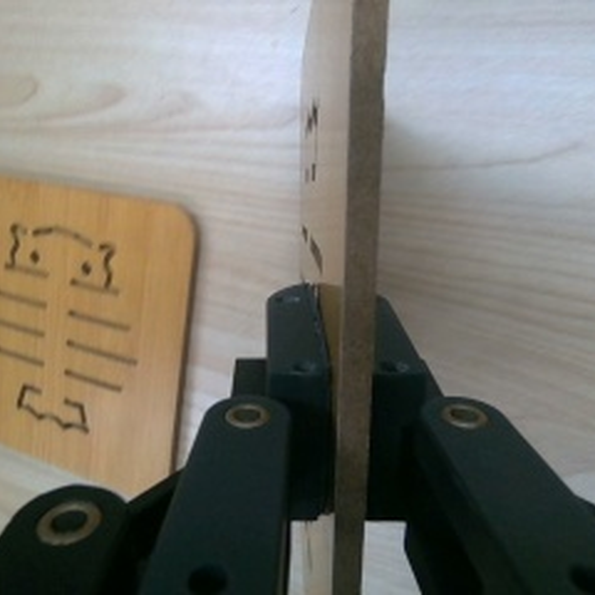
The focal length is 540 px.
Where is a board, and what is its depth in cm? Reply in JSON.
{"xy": [73, 254], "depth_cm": 25.0}
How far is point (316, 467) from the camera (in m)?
0.080
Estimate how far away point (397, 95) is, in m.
0.195
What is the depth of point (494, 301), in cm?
19.3
